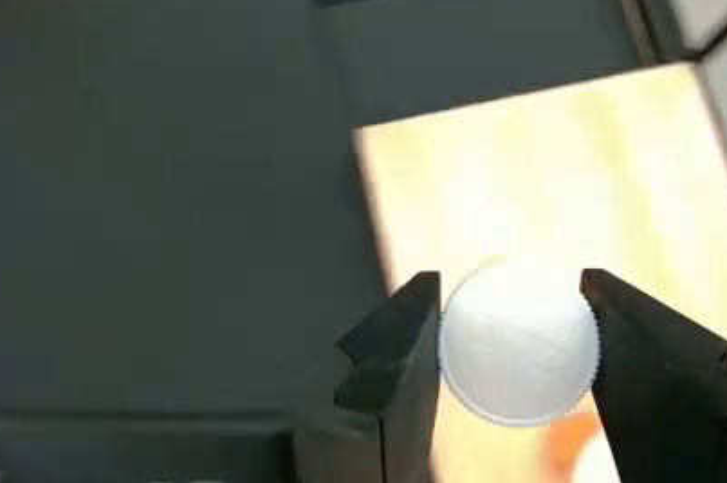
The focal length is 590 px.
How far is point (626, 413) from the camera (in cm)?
8.3
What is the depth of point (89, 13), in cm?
37.6
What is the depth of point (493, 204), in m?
0.313
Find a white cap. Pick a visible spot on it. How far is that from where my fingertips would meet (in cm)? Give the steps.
Where the fingertips would meet: at (508, 292), depth ≈ 10.9 cm
White cap: at (518, 325), depth ≈ 9.5 cm
Forward = object depth − fingertip depth = 9.5 − 10.9 = -1.4 cm
Right of the fingertips ≈ 0.0 cm
Down from the fingertips ≈ 0.3 cm
Straight-line distance = √(forward² + right² + down²) = √((-1.4)² + 0.0² + 0.3²) = 1.4 cm
